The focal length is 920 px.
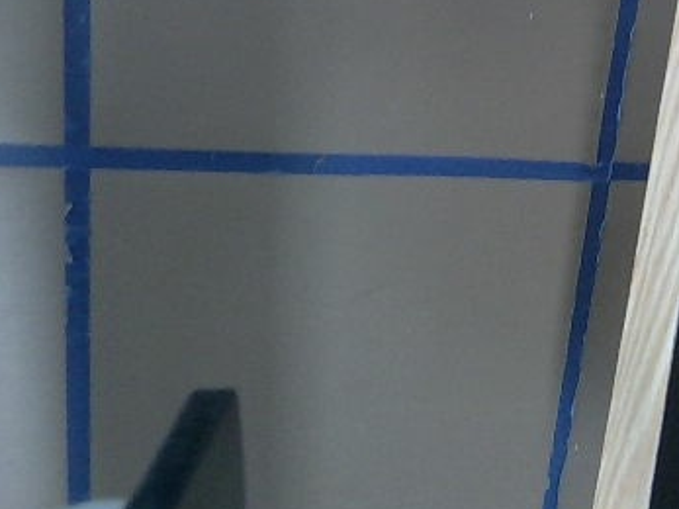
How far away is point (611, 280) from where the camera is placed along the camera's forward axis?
458 mm

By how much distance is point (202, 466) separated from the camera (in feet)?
0.417

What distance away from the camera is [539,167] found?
429mm

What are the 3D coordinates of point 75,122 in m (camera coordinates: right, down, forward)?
(-0.106, -0.054, 0.384)

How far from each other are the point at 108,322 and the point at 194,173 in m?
0.076

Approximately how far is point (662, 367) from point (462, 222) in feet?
0.617

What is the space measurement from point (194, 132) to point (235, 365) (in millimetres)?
111

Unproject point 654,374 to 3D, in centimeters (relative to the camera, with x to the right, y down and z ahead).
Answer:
(9.0, 3.5, 25.6)

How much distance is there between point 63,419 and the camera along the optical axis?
429 mm

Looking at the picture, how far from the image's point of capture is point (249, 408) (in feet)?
1.459

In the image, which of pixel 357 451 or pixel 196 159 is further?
pixel 357 451

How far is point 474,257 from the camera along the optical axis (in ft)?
1.440

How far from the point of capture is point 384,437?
18.30 inches

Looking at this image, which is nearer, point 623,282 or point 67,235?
point 67,235

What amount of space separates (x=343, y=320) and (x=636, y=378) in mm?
191

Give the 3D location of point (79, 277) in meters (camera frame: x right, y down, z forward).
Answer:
(-0.110, 0.009, 0.407)

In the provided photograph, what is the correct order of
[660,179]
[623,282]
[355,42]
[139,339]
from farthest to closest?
[623,282] → [139,339] → [355,42] → [660,179]

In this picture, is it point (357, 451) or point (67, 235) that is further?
point (357, 451)

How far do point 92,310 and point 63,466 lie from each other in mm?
77

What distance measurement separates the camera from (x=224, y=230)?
41.1 centimetres

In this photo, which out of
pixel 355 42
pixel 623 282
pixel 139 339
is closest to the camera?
pixel 355 42

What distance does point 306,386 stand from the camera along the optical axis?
0.446m

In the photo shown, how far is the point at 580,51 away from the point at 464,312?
0.137 meters
